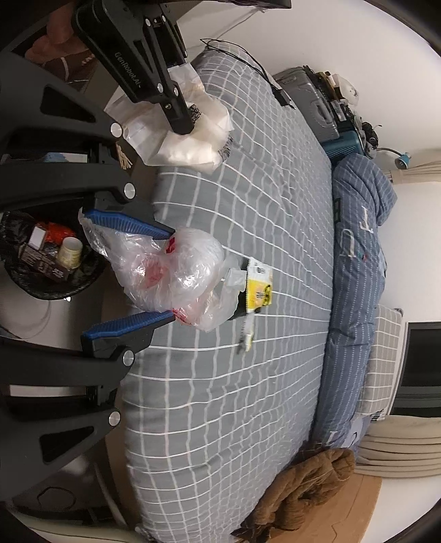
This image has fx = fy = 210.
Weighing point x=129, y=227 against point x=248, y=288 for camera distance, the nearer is point x=129, y=227.
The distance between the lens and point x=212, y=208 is 12 inches.
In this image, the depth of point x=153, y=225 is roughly 4 inches.
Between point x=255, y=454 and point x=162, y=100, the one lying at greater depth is point x=255, y=454.
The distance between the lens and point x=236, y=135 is 14 inches.
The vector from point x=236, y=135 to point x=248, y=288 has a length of 12 inches.
